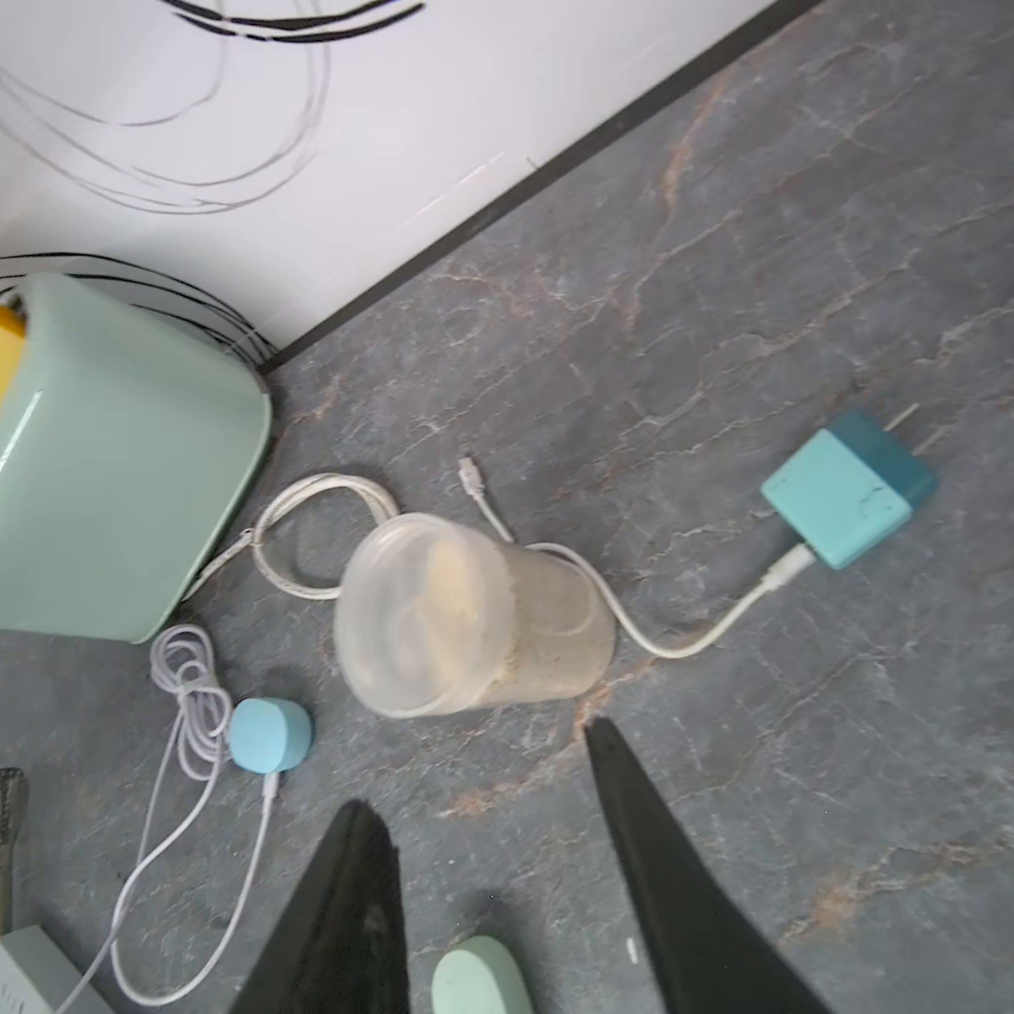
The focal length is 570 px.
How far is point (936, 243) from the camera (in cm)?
27.6
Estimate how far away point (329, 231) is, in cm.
44.1
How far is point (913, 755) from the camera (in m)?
0.226
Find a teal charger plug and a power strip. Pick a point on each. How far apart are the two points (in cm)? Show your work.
Teal charger plug: at (853, 483), depth ≈ 24.1 cm
Power strip: at (25, 973), depth ≈ 36.1 cm
Offset across the image ≈ 53.6 cm
Depth offset = 36.1 - 24.1 = 12.0 cm
Total distance = √(offset across the image² + depth offset²) = √(53.6² + 12.0²) = 54.9 cm
